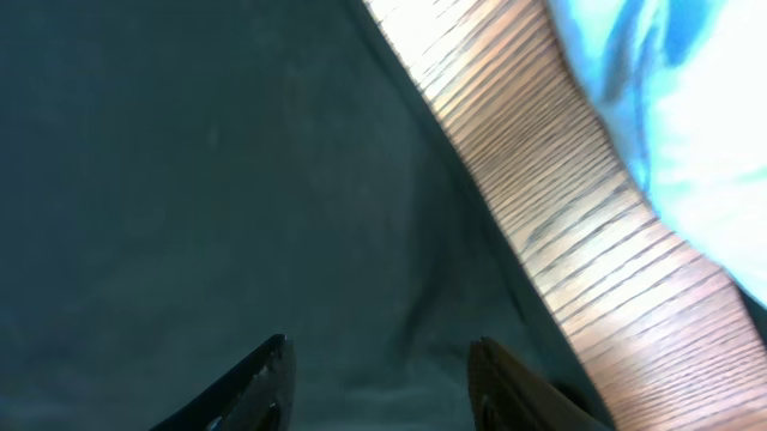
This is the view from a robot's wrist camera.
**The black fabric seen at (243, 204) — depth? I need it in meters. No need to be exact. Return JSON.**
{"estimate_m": 0.22}

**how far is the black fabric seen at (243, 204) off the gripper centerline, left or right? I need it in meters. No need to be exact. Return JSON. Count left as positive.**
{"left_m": 0.08}

